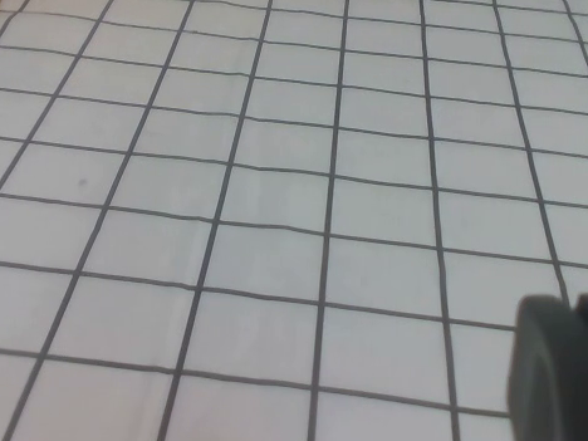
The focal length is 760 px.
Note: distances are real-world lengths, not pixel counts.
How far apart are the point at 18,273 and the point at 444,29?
0.29m

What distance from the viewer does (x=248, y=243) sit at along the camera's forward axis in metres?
0.31

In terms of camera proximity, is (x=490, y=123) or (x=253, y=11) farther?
(x=253, y=11)

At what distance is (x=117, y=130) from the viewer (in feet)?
1.17

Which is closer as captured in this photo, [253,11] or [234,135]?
[234,135]

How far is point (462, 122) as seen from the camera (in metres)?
0.38

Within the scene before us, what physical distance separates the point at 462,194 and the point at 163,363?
0.16 meters

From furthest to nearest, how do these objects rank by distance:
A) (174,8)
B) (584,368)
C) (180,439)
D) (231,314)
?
(174,8) > (231,314) > (180,439) > (584,368)

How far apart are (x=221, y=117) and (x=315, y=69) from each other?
0.07m

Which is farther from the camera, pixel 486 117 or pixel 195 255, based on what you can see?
pixel 486 117

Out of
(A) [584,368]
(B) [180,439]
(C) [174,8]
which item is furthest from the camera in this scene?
(C) [174,8]

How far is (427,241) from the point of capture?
1.037 ft

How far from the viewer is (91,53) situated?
401 mm

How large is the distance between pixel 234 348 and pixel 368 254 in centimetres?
7.2

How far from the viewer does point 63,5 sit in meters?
0.43

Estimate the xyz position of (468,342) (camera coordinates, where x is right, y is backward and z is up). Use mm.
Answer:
(63, -279, -44)

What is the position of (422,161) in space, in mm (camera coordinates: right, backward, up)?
(60, -356, 28)

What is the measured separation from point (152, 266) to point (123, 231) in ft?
0.08

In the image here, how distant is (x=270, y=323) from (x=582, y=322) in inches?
7.14

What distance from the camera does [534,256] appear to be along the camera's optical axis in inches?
12.40

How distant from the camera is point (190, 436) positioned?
0.24m

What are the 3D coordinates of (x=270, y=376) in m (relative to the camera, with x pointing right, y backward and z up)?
(-0.008, -0.261, -0.053)

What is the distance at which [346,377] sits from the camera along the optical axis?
26.3 cm
